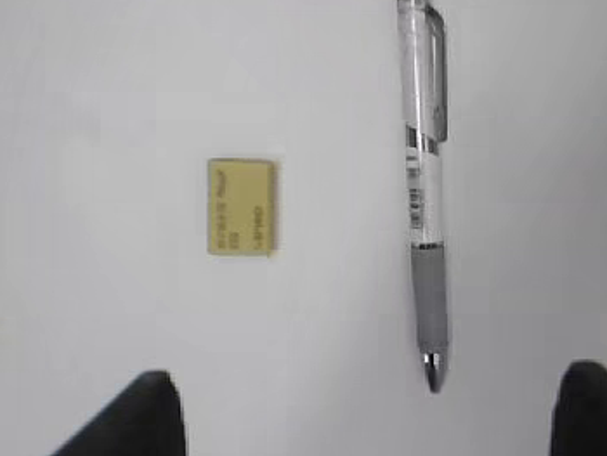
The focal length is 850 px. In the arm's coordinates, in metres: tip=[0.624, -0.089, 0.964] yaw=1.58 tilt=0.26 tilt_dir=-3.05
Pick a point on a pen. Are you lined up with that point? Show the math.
Pen: pixel (418, 21)
Spot straight below the gripper: (375, 241)
Error right in the picture ~ 0.014 m
Error up in the picture ~ 0.074 m
Picture right, in the arm's axes = (cos(yaw), sin(yaw)) = (cos(1.58), sin(1.58)) = (-0.009, 1.000)
Picture up, in the arm's axes = (-sin(yaw), cos(yaw)) = (-1.000, -0.009)
Move = error right * picture right + error up * picture up = 0.014 * (-0.009, 1.000) + 0.074 * (-1.000, -0.009) = (-0.074, 0.013) m
New position = tip + move = (0.624, -0.089) + (-0.074, 0.013) = (0.550, -0.076) m
Distance to move = sqrt((-0.074)**2 + 0.013**2) = 0.075 m
Lined up (within 0.02 m)? 0.075 >= 0.02, so no
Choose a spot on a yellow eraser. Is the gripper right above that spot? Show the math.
Yellow eraser: pixel (241, 182)
Spot straight below the gripper: (375, 241)
Error right in the picture ~ -0.045 m
Error up in the picture ~ 0.022 m
Picture right, in the arm's axes = (cos(yaw), sin(yaw)) = (cos(1.58), sin(1.58)) = (-0.009, 1.000)
Picture up, in the arm's axes = (-sin(yaw), cos(yaw)) = (-1.000, -0.009)
Move = error right * picture right + error up * picture up = -0.045 * (-0.009, 1.000) + 0.022 * (-1.000, -0.009) = (-0.022, -0.045) m
New position = tip + move = (0.624, -0.089) + (-0.022, -0.045) = (0.602, -0.134) m
Distance to move = sqrt((-0.022)**2 + (-0.045)**2) = 0.050 m
Lined up (within 0.02 m)? 0.050 >= 0.02, so no
